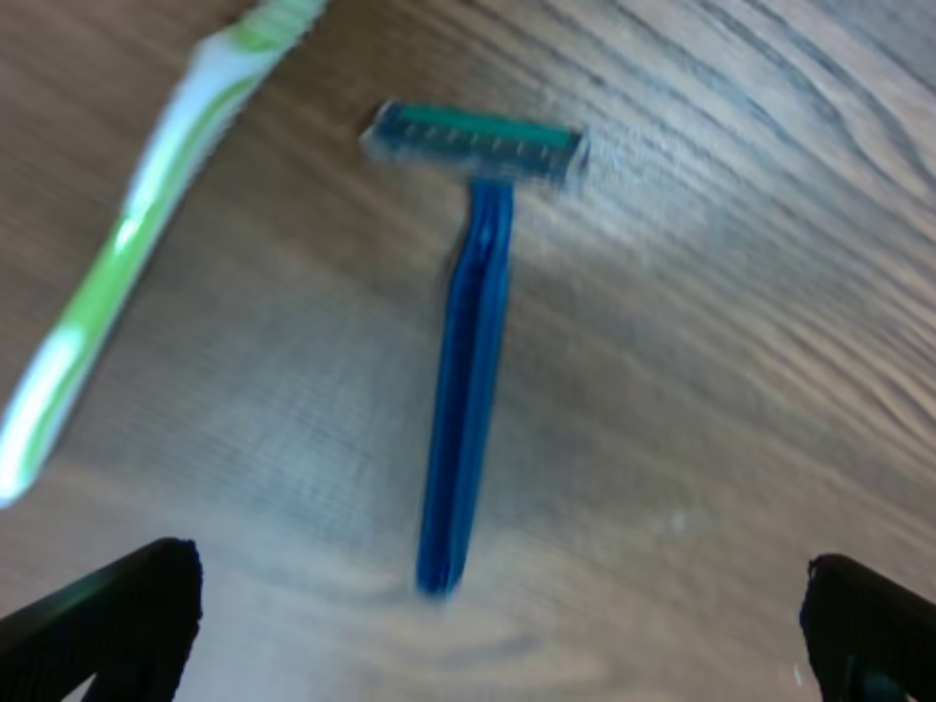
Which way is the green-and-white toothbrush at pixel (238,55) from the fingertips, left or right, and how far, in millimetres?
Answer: left by 46 mm
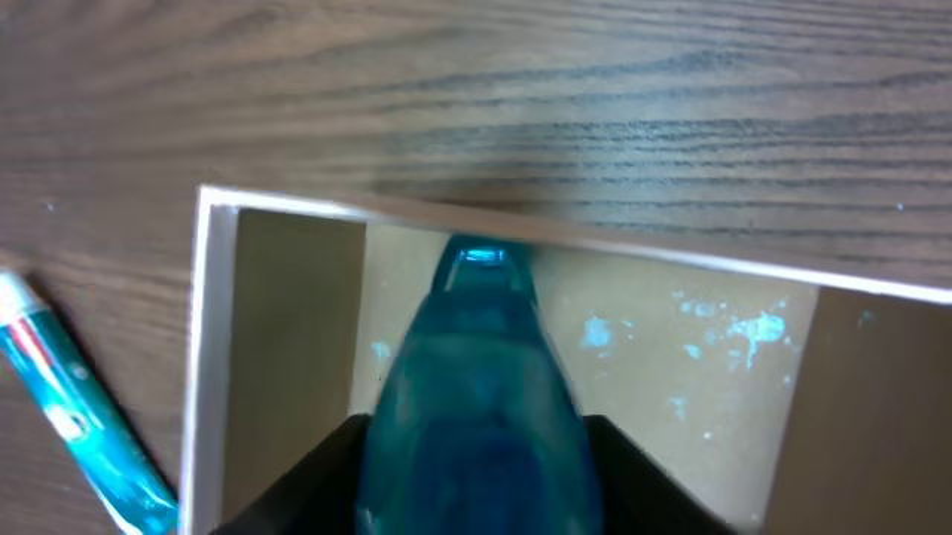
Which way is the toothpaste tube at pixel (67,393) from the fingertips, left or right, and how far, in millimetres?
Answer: left by 185 mm
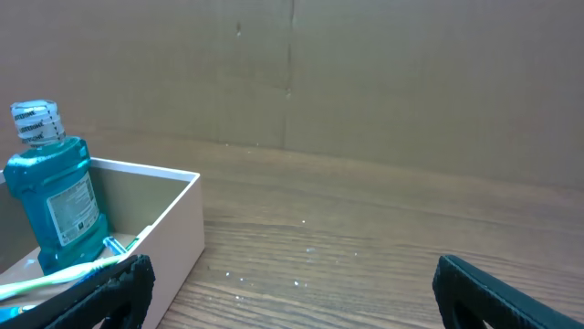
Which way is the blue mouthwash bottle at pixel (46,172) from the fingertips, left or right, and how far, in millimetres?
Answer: left by 216 mm
